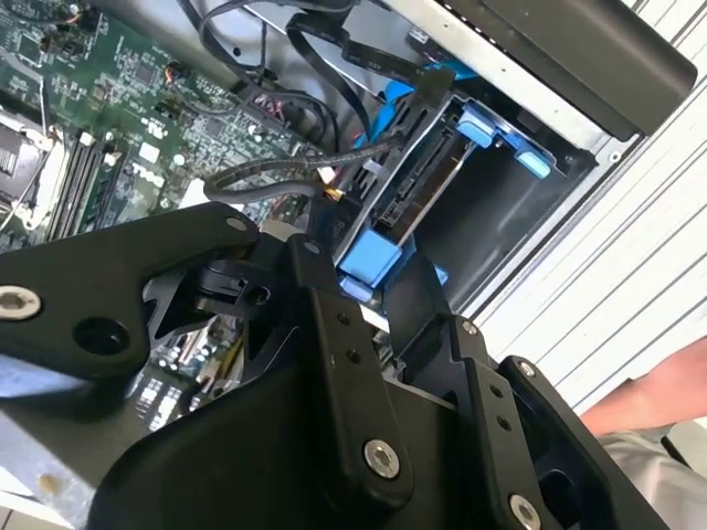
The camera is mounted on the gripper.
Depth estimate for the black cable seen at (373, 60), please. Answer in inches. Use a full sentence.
From the viewpoint of this photo, the black cable seen at (373, 60) is 6.1 inches away.
